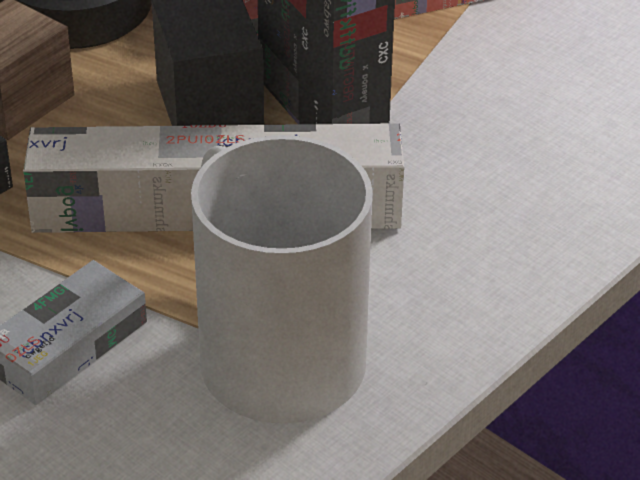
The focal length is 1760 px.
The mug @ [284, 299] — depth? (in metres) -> 0.796 m.
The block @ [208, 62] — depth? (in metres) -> 0.974 m.
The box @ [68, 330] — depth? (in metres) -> 0.866 m.
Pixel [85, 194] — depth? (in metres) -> 0.932 m.
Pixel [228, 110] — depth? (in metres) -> 1.000 m.
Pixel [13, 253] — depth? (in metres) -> 0.937 m.
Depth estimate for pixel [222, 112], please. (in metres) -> 0.999 m.
